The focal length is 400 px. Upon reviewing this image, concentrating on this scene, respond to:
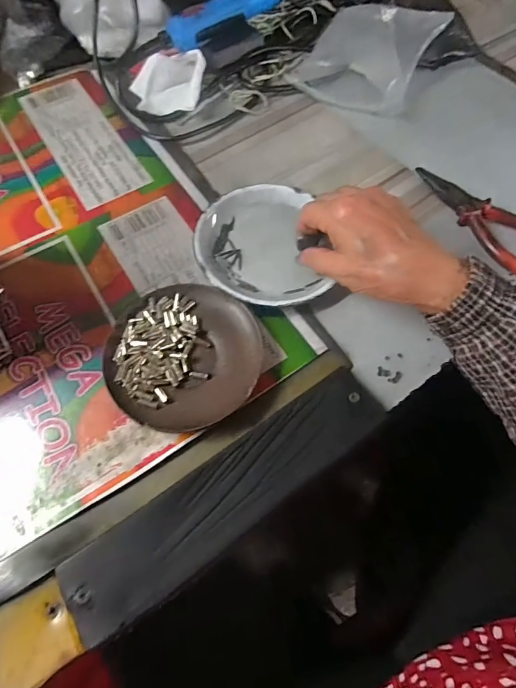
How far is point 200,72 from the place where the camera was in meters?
0.435

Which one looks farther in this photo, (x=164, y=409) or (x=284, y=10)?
(x=284, y=10)

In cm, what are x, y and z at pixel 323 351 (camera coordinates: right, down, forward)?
(5.2, 0.6, 32.0)

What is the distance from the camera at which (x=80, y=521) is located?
264mm

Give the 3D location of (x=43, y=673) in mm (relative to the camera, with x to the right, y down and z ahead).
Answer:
(-118, 179, 233)

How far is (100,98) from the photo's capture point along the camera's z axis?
0.443 m

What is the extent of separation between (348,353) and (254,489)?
12.6 cm

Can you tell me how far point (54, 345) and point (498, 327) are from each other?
1.037ft

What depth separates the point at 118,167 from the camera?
400 mm

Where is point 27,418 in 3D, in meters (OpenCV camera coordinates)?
(-0.167, 0.053, 0.293)

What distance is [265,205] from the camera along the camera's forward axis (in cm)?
38.1

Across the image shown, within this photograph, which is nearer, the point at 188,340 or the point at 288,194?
the point at 188,340

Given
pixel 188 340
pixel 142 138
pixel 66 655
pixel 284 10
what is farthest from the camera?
pixel 284 10

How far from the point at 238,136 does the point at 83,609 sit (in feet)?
1.407

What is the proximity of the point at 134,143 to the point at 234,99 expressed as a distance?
13.2 cm

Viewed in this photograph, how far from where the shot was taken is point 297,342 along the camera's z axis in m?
0.323

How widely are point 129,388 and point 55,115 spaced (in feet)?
1.136

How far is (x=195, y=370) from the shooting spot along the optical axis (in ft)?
0.997

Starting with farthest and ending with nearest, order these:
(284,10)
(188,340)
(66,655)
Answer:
(284,10) → (188,340) → (66,655)

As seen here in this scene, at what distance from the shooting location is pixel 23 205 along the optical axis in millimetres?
380

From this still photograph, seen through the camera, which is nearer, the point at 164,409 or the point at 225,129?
the point at 164,409

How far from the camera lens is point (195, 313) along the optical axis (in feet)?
1.049

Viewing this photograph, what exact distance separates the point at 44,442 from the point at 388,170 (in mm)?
393
